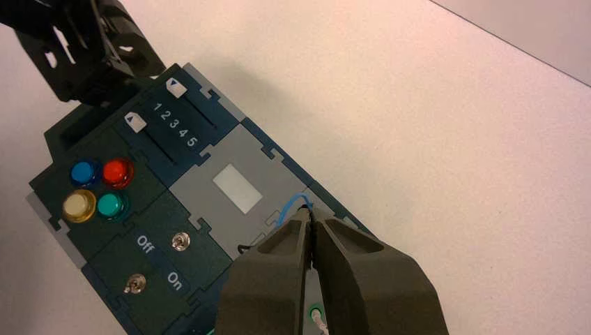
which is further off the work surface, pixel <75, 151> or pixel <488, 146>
Pixel <75, 151> is higher.

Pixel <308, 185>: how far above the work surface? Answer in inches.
Its height is 3.4 inches.

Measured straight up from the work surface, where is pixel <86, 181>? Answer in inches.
It's 3.7 inches up.

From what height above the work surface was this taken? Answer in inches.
The camera is at 14.6 inches.

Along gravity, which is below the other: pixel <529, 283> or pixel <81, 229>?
It's pixel <529, 283>.

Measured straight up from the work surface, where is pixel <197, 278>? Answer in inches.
It's 3.4 inches up.

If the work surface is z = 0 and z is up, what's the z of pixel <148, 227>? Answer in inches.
Its height is 3.4 inches.

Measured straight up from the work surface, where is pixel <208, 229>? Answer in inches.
Its height is 3.4 inches.

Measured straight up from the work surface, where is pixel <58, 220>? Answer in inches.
It's 3.4 inches up.

